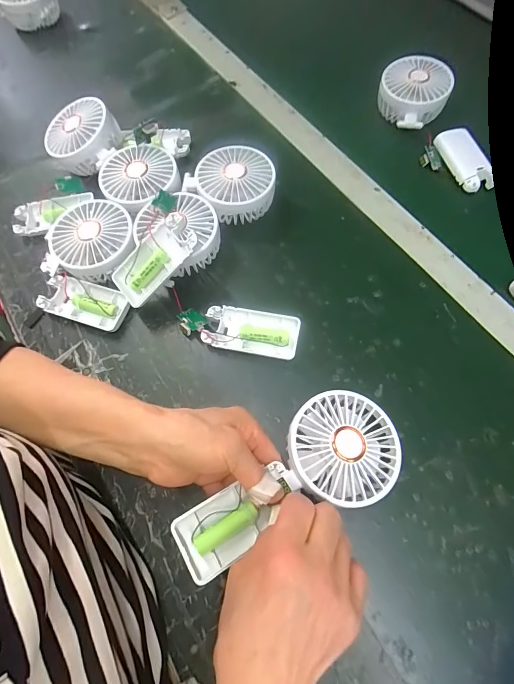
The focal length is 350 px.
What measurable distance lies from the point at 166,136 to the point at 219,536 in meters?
0.46

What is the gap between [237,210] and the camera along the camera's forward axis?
381mm

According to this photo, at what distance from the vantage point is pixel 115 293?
1.224 ft

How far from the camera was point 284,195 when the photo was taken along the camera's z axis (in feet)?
1.38

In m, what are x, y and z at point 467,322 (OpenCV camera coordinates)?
(0.210, -0.020, 0.354)

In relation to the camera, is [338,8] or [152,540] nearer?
[152,540]

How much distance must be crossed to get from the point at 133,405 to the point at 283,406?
13.6 centimetres

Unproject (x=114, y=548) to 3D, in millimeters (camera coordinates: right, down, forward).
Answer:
(-105, 153, 262)

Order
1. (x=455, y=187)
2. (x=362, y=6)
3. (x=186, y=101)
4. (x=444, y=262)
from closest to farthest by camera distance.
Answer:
(x=444, y=262), (x=455, y=187), (x=186, y=101), (x=362, y=6)

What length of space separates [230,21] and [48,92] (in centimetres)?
54.2

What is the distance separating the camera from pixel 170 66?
532 millimetres

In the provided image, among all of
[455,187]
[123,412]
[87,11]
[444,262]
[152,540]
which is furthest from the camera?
[87,11]

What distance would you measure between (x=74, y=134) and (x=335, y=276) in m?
0.34

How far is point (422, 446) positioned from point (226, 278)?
254mm

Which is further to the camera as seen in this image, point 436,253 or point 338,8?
point 338,8

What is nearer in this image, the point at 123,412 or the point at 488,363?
the point at 123,412

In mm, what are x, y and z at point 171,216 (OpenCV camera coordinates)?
(-80, -118, 332)

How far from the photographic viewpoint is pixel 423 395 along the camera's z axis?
336 mm

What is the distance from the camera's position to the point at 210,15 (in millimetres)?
811

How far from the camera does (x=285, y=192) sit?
420mm

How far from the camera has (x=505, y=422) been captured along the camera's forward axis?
1.046ft

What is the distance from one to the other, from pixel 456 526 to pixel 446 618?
0.220 ft

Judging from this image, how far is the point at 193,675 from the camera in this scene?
0.26 metres
